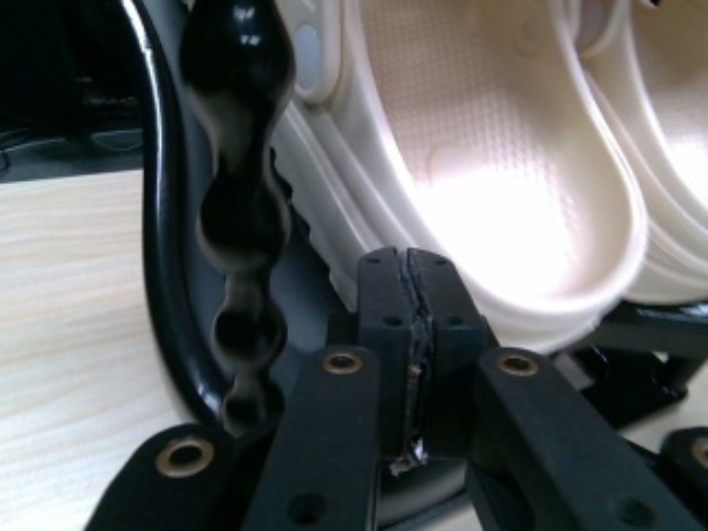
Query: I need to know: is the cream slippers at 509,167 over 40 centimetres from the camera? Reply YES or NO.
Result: NO
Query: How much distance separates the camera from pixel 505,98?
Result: 16.8 centimetres
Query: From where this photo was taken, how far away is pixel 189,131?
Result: 15.7 centimetres
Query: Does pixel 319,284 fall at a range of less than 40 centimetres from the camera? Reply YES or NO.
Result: YES
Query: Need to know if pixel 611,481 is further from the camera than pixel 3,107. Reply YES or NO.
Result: NO
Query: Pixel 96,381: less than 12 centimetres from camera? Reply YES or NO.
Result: NO
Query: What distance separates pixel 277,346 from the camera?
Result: 10.3 centimetres
